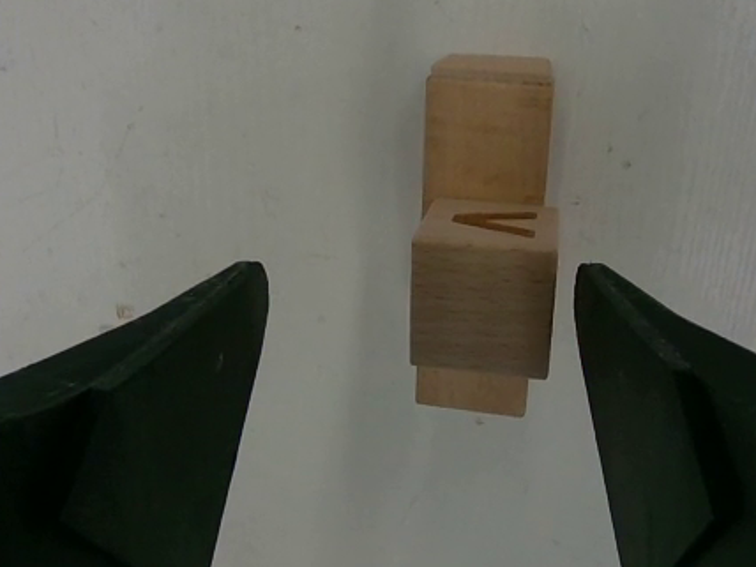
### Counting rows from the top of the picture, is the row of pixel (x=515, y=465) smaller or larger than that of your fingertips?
larger

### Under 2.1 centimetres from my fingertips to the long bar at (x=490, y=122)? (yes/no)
no

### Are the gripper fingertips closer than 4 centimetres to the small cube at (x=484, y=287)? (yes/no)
yes

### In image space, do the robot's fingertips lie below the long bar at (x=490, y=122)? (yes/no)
yes

